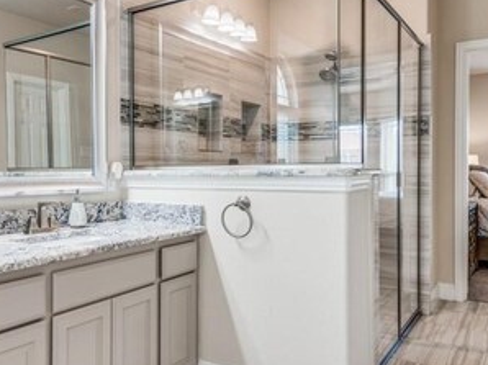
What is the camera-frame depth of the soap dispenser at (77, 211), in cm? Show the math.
Edge pixels: (76, 190), (76, 228)
Actual span across the view ≈ 17.5 cm
Apparent span = 228 - 190 = 38 px
Focal length ≈ 490 px
Depth = focal length × actual span / apparent span = 490 × 17.5 / 38 = 225.7 cm
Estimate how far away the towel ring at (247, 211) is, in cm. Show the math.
Edge pixels: (240, 196), (240, 239)
Actual span across the view ≈ 19.7 cm
Apparent span = 239 - 196 = 43 px
Depth = focal length × actual span / apparent span = 490 × 19.7 / 43 = 224.5 cm
